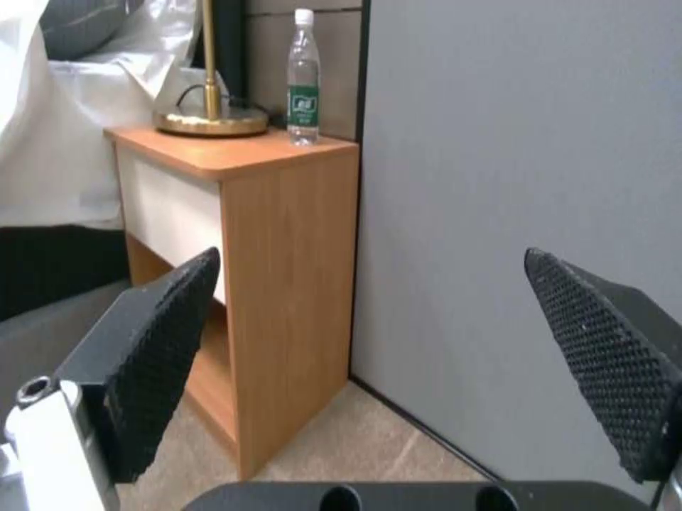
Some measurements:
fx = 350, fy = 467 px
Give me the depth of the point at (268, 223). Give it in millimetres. About 542 mm.
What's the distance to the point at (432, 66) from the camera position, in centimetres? 55.9 cm or so.
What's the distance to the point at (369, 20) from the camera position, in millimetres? It's roughly 619 mm from the lens.
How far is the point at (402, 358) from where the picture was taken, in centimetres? I'd say 72.7 cm.
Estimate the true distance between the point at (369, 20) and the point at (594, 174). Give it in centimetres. roughly 40.4 cm
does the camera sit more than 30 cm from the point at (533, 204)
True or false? True.
